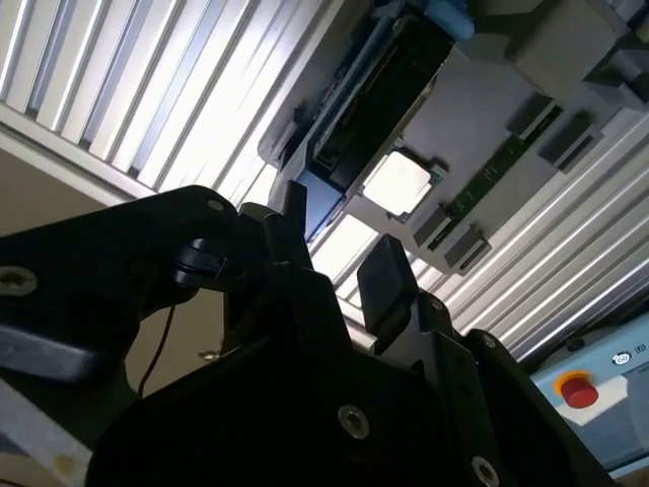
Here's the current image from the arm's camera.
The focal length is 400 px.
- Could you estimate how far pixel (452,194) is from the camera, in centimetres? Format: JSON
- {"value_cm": 32.3}
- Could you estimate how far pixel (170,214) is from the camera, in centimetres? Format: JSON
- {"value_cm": 9.5}
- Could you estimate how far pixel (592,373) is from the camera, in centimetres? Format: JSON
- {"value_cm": 37.9}
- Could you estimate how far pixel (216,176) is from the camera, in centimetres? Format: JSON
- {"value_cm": 32.4}
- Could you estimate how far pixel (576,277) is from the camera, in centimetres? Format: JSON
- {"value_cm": 37.7}
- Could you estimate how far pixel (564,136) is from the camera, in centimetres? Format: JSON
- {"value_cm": 29.5}
